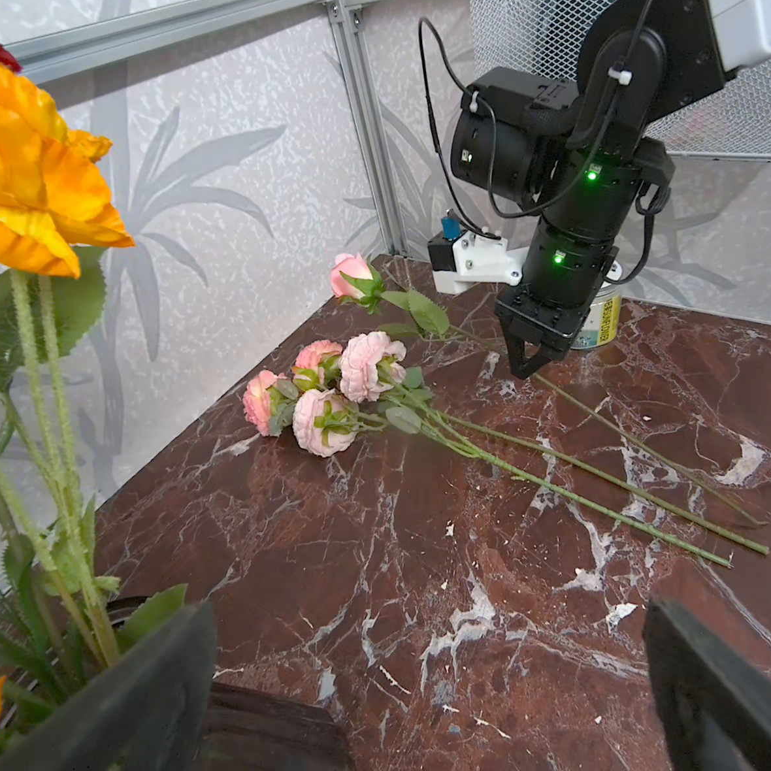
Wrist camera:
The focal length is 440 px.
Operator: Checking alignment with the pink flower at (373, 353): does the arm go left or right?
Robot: left
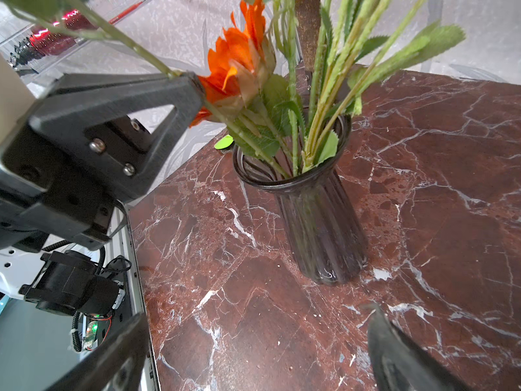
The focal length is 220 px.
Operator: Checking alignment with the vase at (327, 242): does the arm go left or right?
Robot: right
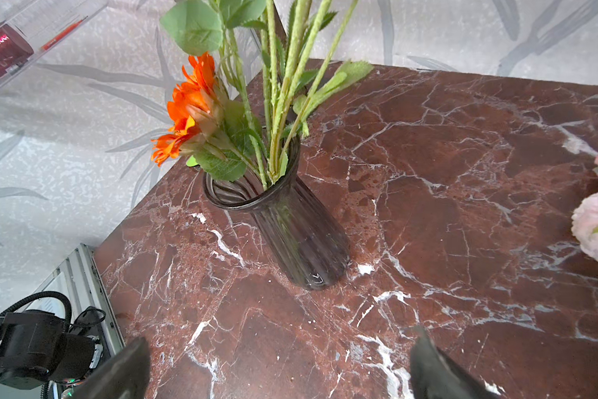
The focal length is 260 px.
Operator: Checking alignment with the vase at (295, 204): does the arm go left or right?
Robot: right
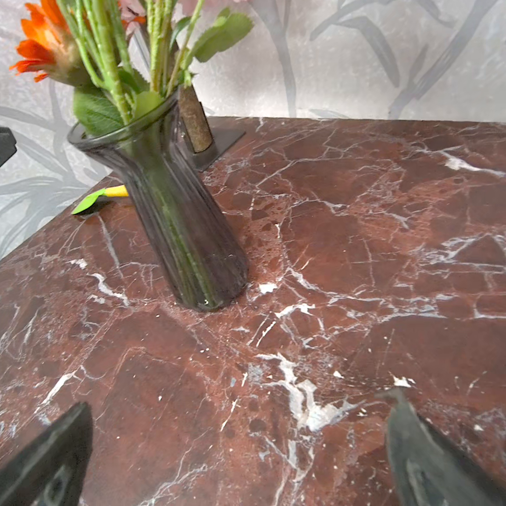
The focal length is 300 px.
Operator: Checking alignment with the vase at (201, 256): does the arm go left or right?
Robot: left
